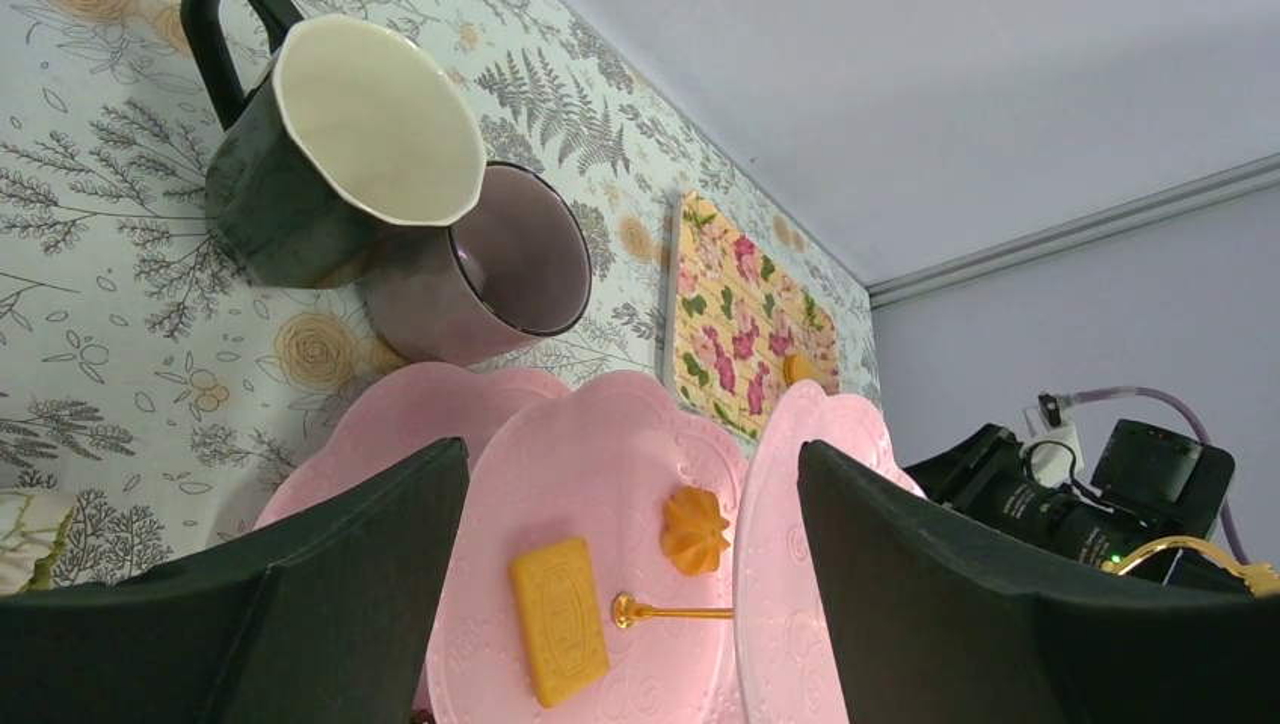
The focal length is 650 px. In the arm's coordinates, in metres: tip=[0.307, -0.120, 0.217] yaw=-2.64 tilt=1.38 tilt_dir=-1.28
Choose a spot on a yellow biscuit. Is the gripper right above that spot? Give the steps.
Yellow biscuit: at (553, 581)
Spot straight below the gripper: (275, 542)
Error right in the image ≈ 0.062 m
Error up in the image ≈ -0.018 m
Image right, in the arm's axes = (cos(yaw), sin(yaw)) = (cos(-2.64), sin(-2.64)) = (-0.877, -0.481)
Image up, in the arm's axes = (-sin(yaw), cos(yaw)) = (0.481, -0.877)
Move = error right × image right + error up × image up = 0.062 × (-0.877, -0.481) + (-0.018) × (0.481, -0.877) = (-0.063, -0.014) m
New position = tip + move = (0.307, -0.120) + (-0.063, -0.014) = (0.244, -0.134) m
Distance to move = √((-0.063)² + (-0.014)²) = 0.065 m
Lined up (within 0.02 m)? 0.065 ≥ 0.02, so no
